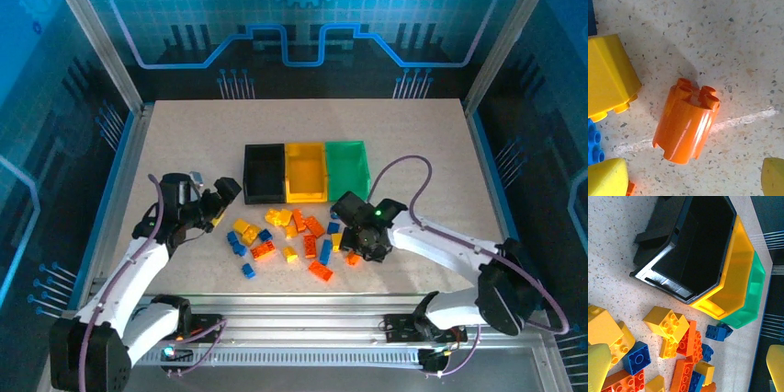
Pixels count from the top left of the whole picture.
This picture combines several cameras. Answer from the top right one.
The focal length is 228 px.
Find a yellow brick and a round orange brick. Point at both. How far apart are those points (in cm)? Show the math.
Yellow brick: at (592, 76), depth ≈ 12.1 cm
Round orange brick: at (686, 120), depth ≈ 12.9 cm
Gap in the image plane ≈ 5.6 cm
Depth gap = 12.9 - 12.1 = 0.8 cm
Total distance = √(gap in the image plane² + depth gap²) = √(5.6² + 0.8²) = 5.7 cm
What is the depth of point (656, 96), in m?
0.15
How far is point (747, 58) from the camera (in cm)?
14.3
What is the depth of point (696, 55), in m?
0.14
